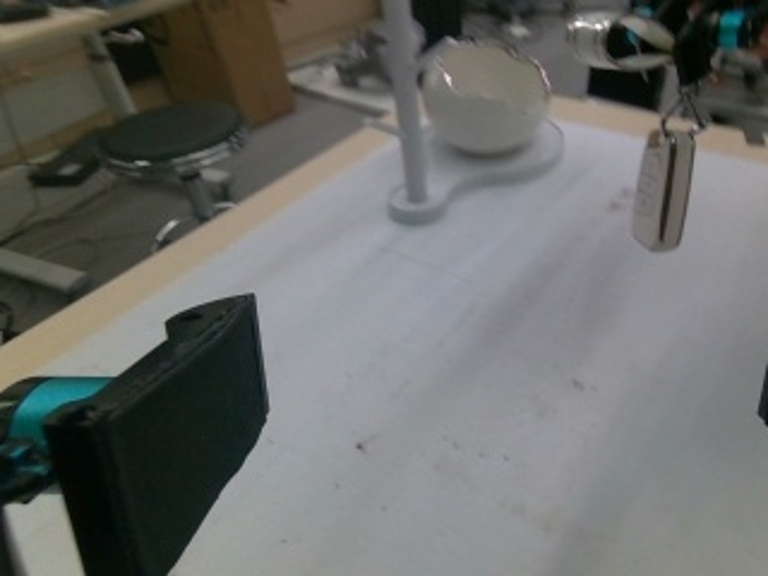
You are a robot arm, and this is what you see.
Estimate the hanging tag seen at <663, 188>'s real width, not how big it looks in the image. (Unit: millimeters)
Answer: 27mm
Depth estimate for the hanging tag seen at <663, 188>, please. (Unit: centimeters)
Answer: 26.7cm
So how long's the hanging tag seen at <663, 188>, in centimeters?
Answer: 6.3cm
